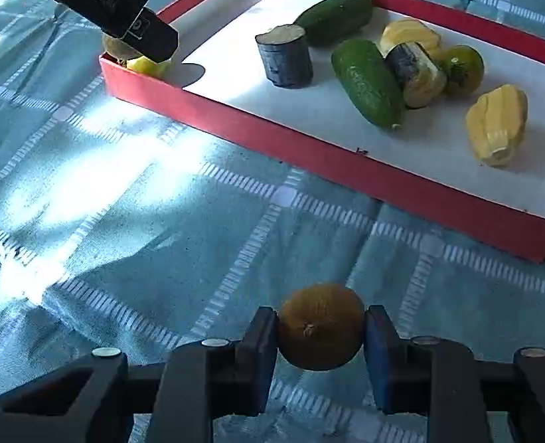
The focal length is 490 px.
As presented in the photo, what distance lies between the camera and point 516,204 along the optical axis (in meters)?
0.27

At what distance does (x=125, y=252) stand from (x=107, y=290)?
1.02 inches

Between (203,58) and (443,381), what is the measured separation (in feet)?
1.11

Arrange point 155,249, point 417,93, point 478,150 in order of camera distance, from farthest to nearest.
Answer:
point 417,93 → point 478,150 → point 155,249

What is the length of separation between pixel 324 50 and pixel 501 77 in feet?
0.46

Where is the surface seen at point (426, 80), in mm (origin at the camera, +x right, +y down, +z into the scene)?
(100, -92, 306)

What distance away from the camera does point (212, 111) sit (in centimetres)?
29.4

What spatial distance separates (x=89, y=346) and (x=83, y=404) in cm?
17.5

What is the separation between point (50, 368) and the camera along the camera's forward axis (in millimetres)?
224

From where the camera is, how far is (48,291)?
9.84 inches

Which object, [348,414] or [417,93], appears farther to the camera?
[417,93]

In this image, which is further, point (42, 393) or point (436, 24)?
point (436, 24)

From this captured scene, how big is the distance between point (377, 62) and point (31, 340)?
266 mm

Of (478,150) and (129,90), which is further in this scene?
(129,90)

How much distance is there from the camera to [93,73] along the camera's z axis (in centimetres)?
36.7

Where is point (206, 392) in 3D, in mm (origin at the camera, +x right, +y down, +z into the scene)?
(-11, 28, 79)

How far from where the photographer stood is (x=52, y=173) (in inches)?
11.95

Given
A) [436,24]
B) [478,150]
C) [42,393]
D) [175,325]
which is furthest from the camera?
[436,24]

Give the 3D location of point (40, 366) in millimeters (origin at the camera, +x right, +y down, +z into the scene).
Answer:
(-118, 73, 224)

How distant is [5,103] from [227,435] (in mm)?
308

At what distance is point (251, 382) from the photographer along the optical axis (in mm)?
95

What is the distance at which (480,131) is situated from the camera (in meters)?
0.28

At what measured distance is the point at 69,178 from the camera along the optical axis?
0.30 metres
